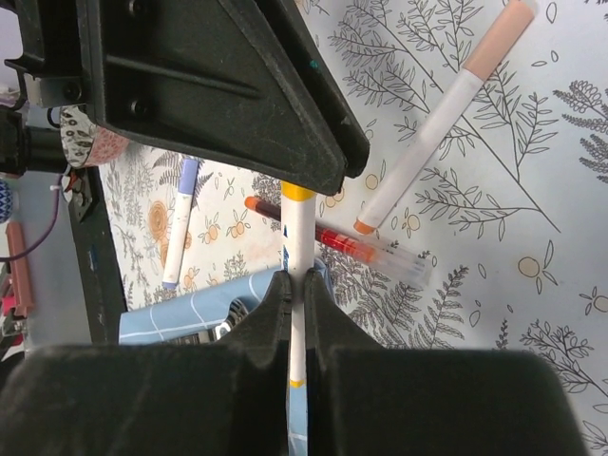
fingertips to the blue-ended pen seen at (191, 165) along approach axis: 16.9 cm
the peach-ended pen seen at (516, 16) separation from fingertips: 14.4 cm
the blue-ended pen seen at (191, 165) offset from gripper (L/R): 9.7 cm left
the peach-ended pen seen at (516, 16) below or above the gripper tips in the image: above
